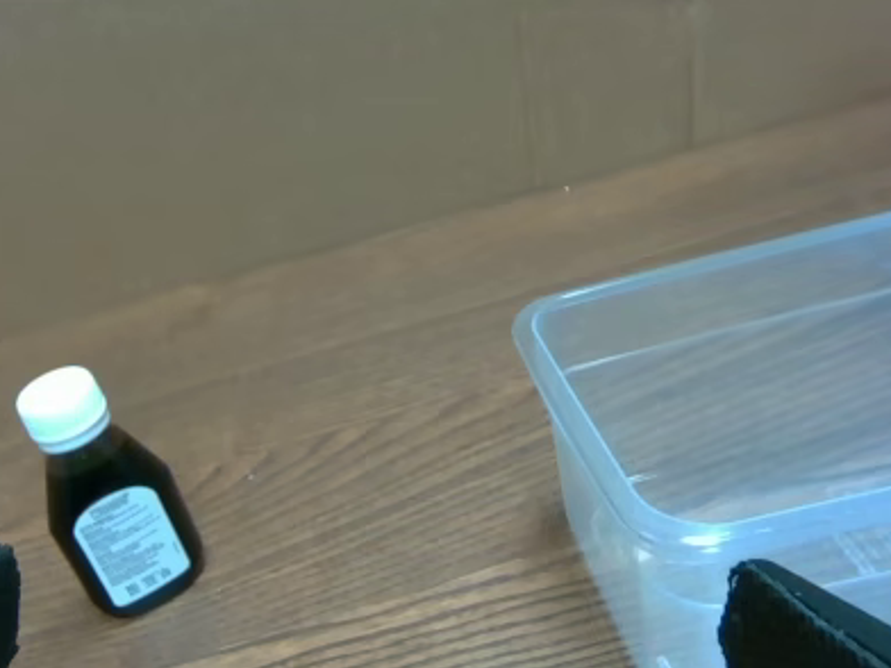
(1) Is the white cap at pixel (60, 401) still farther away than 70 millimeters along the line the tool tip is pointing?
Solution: Yes.
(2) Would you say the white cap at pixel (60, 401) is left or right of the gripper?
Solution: Left.
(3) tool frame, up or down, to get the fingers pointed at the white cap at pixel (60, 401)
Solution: Down.
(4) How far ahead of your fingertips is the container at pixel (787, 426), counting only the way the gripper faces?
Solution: 208 millimeters.
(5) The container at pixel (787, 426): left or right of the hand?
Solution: Right.
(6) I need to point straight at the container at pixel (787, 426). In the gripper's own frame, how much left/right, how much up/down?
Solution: Right 190 millimeters, down 115 millimeters.
